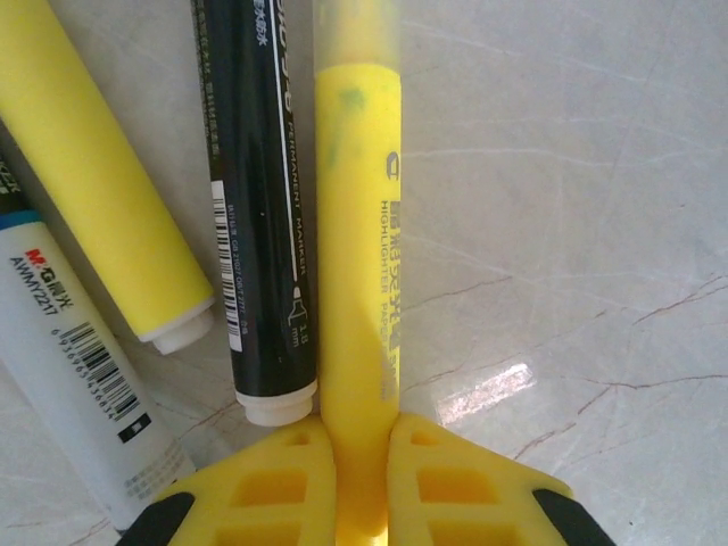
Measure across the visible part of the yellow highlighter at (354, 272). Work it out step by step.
True size: about 1.4 cm
Endpoints: (320, 273), (399, 272)
Size in pixels = sqrt((399 - 320)^2 + (273 - 272)^2) = 79 px
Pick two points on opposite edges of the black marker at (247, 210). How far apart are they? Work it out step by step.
True size: about 1.5 cm
Endpoints: (213, 214), (301, 206)
Size in pixels = sqrt((301 - 213)^2 + (214 - 206)^2) = 88 px
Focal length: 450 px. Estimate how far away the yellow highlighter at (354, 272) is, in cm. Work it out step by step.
Distance from the camera = focal length * true size / size in pixels = 450 * 1.4 / 79 = 8.0 cm
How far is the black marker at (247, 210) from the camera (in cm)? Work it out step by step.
Distance from the camera = focal length * true size / size in pixels = 450 * 1.5 / 88 = 7.7 cm
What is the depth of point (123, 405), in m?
0.078
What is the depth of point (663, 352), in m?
0.101
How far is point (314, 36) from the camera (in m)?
0.076
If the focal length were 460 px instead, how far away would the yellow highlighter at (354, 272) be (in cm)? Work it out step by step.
Distance from the camera = focal length * true size / size in pixels = 460 * 1.4 / 79 = 8.2 cm
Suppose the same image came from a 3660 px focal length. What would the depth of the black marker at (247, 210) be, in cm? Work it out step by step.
Distance from the camera = focal length * true size / size in pixels = 3660 * 1.5 / 88 = 62.4 cm
